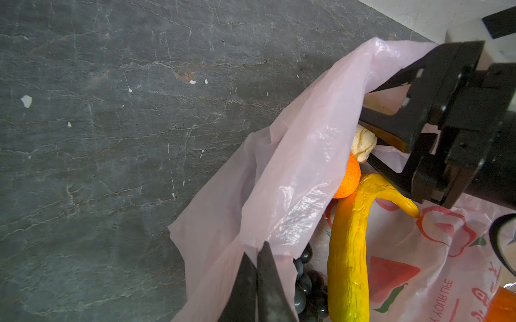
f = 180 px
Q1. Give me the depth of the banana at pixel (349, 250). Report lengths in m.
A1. Approximately 0.149m.

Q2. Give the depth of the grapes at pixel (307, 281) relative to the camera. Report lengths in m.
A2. Approximately 0.152m.

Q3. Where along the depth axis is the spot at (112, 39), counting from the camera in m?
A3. Approximately 0.179m.

